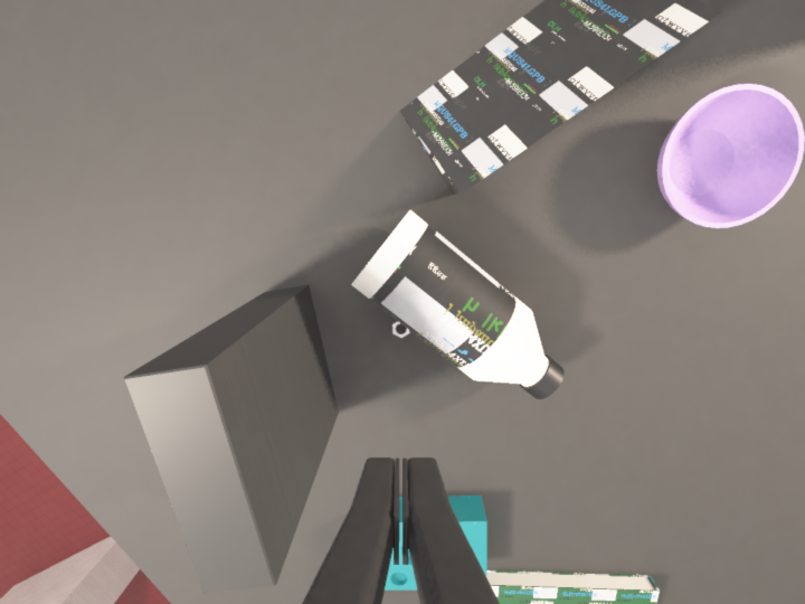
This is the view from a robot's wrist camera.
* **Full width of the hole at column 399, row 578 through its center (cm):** 1.5 centimeters
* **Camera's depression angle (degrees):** 75 degrees
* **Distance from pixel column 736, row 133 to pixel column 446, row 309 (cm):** 23.0 centimeters
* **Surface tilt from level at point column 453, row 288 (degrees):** 24 degrees
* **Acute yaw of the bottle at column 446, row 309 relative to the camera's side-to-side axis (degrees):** 39 degrees
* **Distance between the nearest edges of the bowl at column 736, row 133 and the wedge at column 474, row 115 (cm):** 3.7 centimeters
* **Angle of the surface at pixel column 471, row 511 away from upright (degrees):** 0 degrees
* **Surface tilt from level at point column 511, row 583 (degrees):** 89 degrees
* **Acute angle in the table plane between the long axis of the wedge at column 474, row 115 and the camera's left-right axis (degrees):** 35 degrees
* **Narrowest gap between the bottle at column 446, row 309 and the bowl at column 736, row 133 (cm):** 11.0 centimeters
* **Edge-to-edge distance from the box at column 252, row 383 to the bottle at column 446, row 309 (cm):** 4.0 centimeters
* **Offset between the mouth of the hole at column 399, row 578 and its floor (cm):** 0.4 centimeters
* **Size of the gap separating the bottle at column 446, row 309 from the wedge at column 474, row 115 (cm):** 2.7 centimeters
